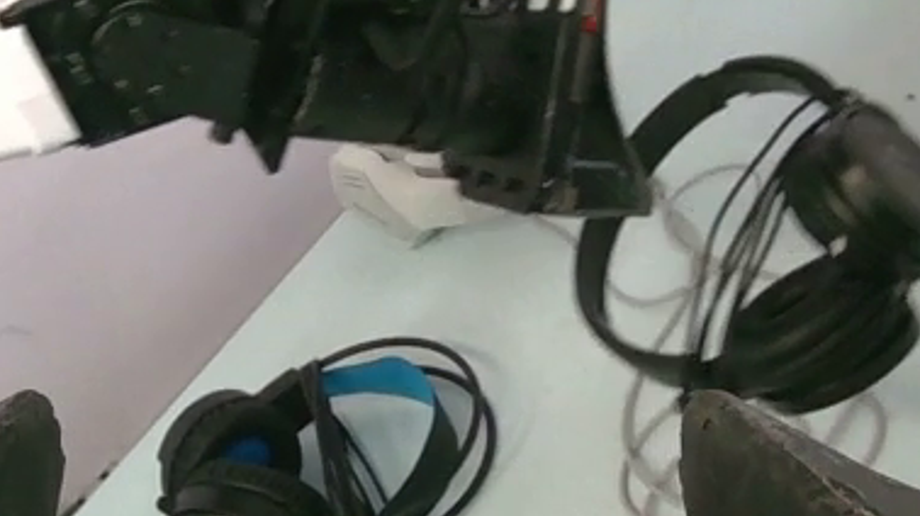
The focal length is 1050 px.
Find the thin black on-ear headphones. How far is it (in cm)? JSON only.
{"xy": [816, 337], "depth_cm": 37.6}
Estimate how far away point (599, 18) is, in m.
0.430
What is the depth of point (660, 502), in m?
0.585
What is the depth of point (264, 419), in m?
0.714
